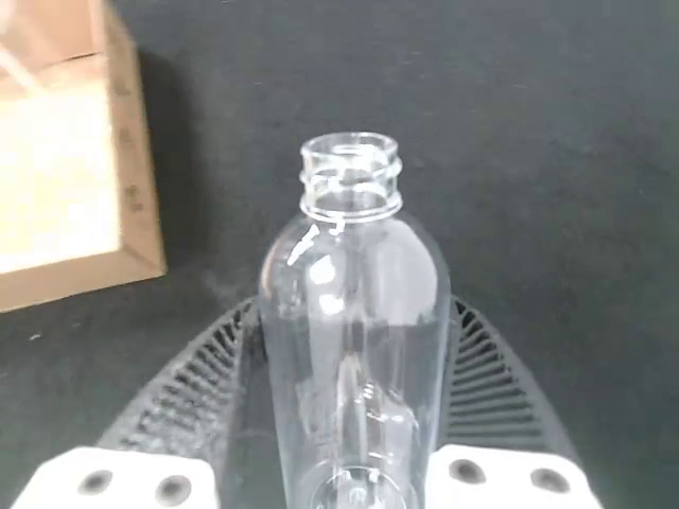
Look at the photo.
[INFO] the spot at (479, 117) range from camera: 26.4 centimetres.
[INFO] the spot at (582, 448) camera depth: 21.0 centimetres.
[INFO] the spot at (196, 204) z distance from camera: 25.7 centimetres.
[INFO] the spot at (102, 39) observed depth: 23.1 centimetres.
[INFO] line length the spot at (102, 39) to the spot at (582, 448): 28.9 centimetres.
